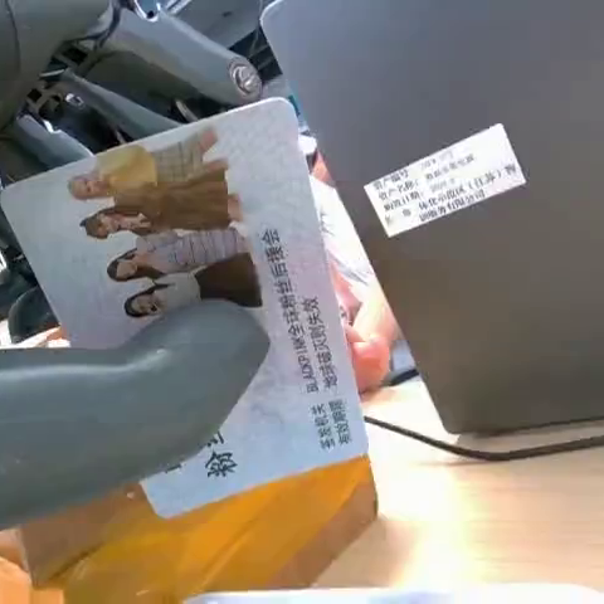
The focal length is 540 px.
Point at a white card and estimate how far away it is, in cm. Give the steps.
Position in the image: (471, 170)
Edges: (432, 154), (457, 210)
Apparent size = √((457 - 432)² + (210 - 154)²) = 61 px
Actual size ≈ 3.0 cm
Depth = focal length · actual size / apparent size = 540 · 3.0 / 61 = 26.6 cm
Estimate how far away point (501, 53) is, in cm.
22.9
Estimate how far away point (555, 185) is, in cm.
24.1
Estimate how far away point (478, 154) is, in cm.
24.8
